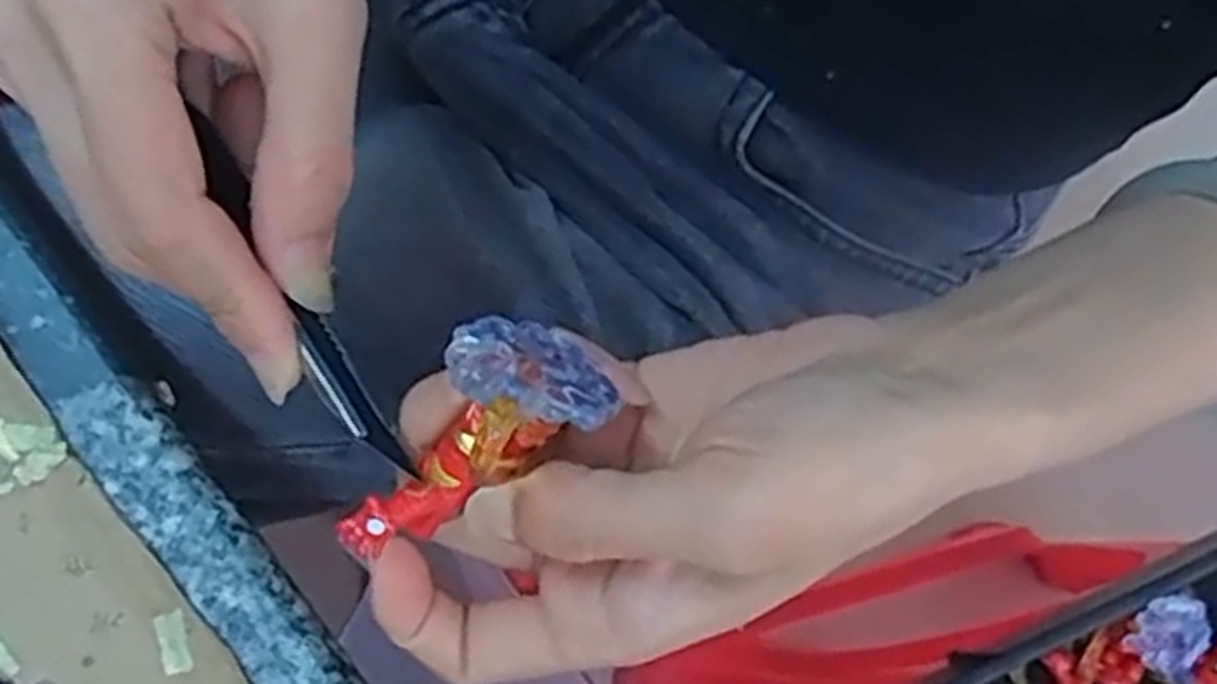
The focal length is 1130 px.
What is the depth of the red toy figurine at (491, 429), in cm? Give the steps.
Endpoints: (339, 538), (612, 359)
Physical size ≈ 6.4 cm
Apparent size = √((612 - 339)² + (538 - 359)²) = 326 px
Depth = focal length · physical size / apparent size = 1130 · 6.4 / 326 = 22.2 cm
